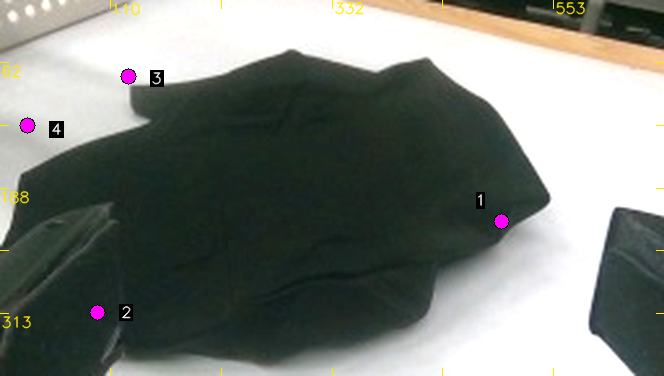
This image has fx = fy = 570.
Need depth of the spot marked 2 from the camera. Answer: 8.0 cm
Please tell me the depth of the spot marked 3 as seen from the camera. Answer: 38.9 cm
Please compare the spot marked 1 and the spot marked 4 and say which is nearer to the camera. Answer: the spot marked 1
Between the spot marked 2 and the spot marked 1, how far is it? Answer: 19.3 cm
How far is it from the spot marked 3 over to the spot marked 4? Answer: 8.0 cm
